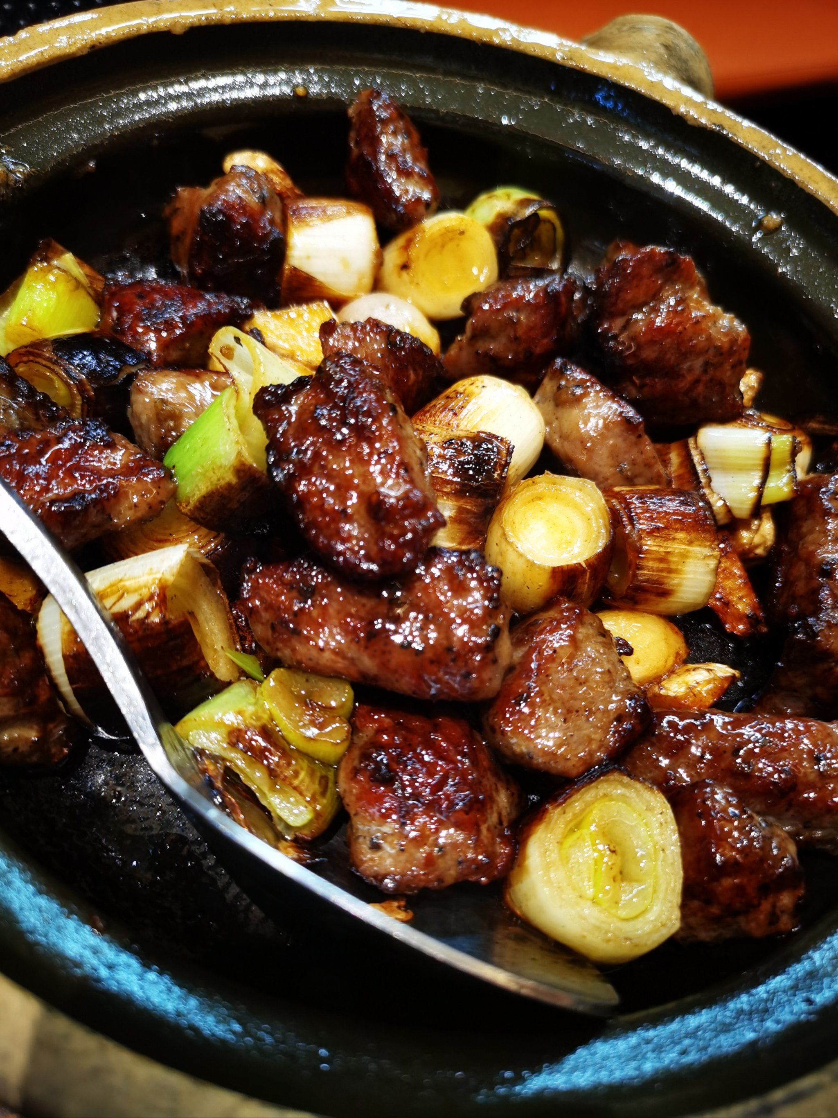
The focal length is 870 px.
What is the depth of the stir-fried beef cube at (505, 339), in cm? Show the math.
Endpoints: (448, 374), (574, 277)
True span ≈ 4.1 cm
Apparent span = √((574 - 448)² + (374 - 277)²) = 159 px
Distance = focal length · true span / apparent span = 870 · 4.1 / 159 = 22.4 cm
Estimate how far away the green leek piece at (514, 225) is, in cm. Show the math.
Endpoints: (466, 213), (557, 214)
True span ≈ 2.7 cm
Apparent span = √((557 - 466)² + (214 - 213)²) = 91 px
Distance = focal length · true span / apparent span = 870 · 2.7 / 91 = 25.8 cm
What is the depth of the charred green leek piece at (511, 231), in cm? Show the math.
Endpoints: (467, 214), (558, 215)
True span ≈ 2.7 cm
Apparent span = √((558 - 467)² + (215 - 214)²) = 91 px
Distance = focal length · true span / apparent span = 870 · 2.7 / 91 = 25.8 cm
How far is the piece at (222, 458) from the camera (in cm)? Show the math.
Endpoints: (218, 395), (260, 508)
True span ≈ 2.8 cm
Apparent span = √((260 - 218)² + (508 - 395)²) = 121 px
Distance = focal length · true span / apparent span = 870 · 2.8 / 121 = 20.1 cm
